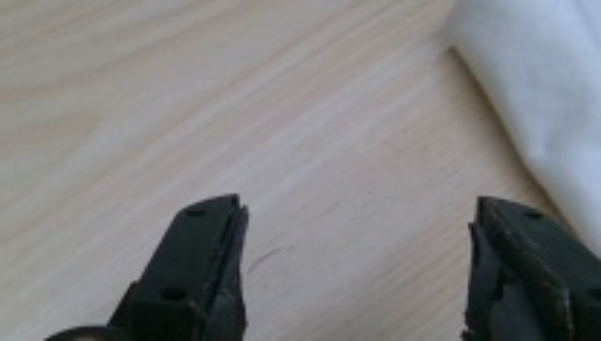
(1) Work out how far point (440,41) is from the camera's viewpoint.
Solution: Roughly 185 millimetres from the viewpoint.
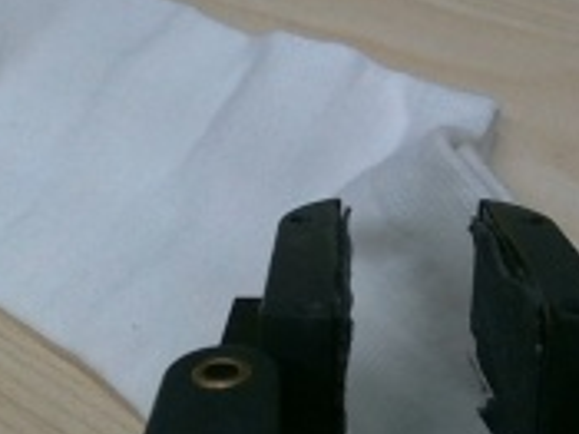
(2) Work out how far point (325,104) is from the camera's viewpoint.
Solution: Roughly 149 millimetres from the viewpoint.
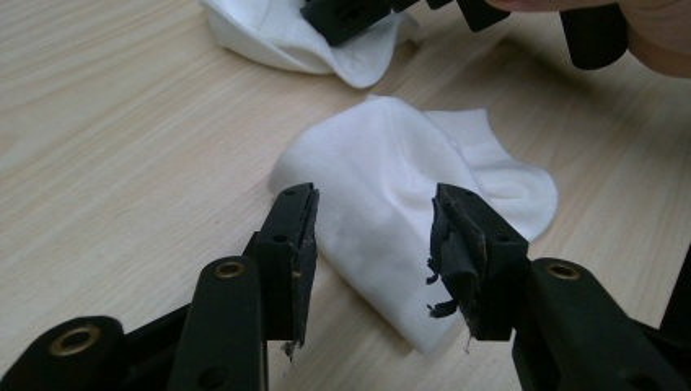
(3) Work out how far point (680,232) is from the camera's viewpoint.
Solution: Roughly 160 millimetres from the viewpoint.
